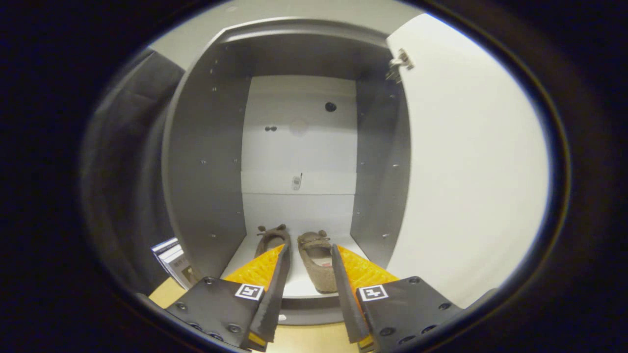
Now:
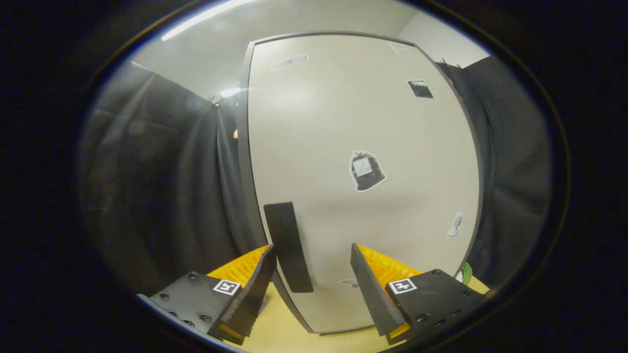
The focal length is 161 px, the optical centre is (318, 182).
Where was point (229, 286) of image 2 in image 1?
on the gripper
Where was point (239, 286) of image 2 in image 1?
on the gripper
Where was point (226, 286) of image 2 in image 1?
on the gripper
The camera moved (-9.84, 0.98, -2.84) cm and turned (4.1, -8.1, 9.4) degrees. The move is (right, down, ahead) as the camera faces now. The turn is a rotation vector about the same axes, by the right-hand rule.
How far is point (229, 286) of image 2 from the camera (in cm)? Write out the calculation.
In image 1: it moves with the camera, so can't triangulate
Depth ≈ 6.3 cm
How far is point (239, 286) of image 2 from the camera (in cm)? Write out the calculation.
In image 1: it moves with the camera, so can't triangulate
Depth ≈ 6.6 cm
